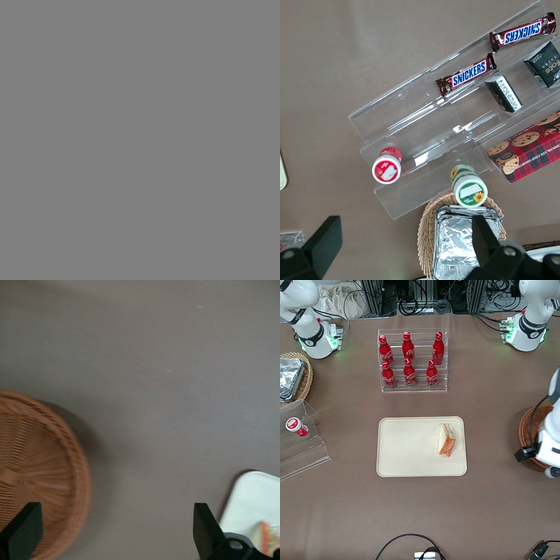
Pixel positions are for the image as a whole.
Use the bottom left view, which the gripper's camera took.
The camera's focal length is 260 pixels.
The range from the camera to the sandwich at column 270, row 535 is 42.5 cm.
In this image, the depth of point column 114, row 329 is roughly 42.4 cm.
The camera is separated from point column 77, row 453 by 38.6 cm.
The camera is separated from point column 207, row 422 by 43.1 cm.
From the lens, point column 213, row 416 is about 43.0 cm away.
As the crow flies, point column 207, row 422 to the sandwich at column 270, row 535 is 21.5 cm.
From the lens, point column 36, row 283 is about 42.4 cm away.
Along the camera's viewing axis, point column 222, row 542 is 10.6 cm out.
